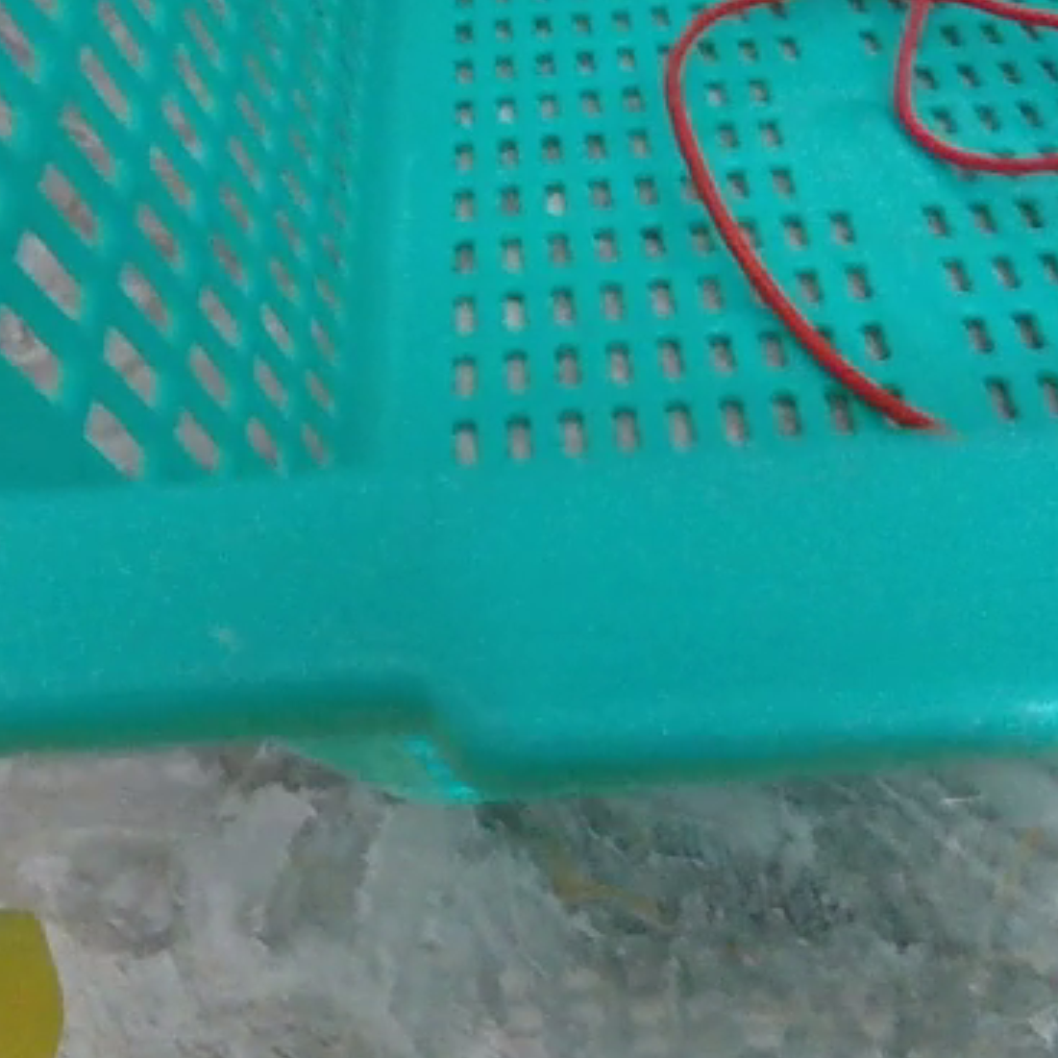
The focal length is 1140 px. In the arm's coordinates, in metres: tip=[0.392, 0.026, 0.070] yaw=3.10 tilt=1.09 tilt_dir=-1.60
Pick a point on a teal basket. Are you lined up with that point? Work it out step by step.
Teal basket: at (90, 321)
Going straight down, the gripper lands at: (617, 978)
Error right in the image ≈ -0.055 m
Error up in the image ≈ 0.061 m
Image right, in the arm's axes = (cos(yaw), sin(yaw)) = (cos(3.10), sin(3.10)) = (-0.999, 0.042)
Image up, in the arm's axes = (-sin(yaw), cos(yaw)) = (-0.042, -0.999)
Move = error right × image right + error up × image up = -0.055 × (-0.999, 0.042) + 0.061 × (-0.042, -0.999) = (0.052, -0.063) m
New position = tip + move = (0.392, 0.026) + (0.052, -0.063) = (0.444, -0.037) m
Distance to move = √(0.052² + (-0.063)²) = 0.082 m
Lined up (within 0.02 m)? 0.082 ≥ 0.02, so no
